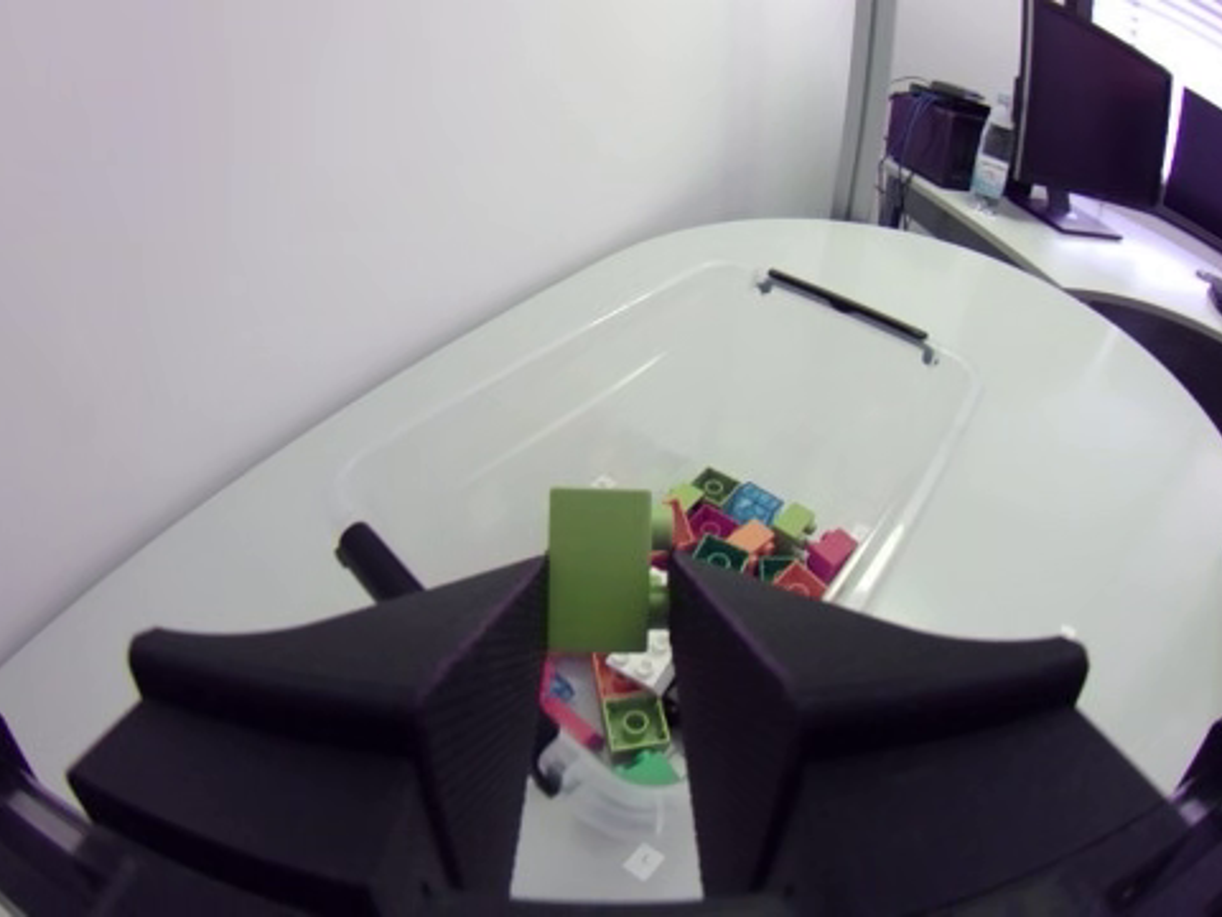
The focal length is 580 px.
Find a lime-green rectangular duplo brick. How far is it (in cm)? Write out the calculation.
Pixel: (599, 523)
Endpoints: (599, 490), (599, 650)
Size in pixels = 650 - 490 = 160 px
Physical size ≈ 2.8 cm
Depth = focal length * physical size / size in pixels = 580 * 2.8 / 160 = 10.2 cm
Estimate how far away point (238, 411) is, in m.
0.45
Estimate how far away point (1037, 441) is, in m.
0.47
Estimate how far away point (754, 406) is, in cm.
38.5
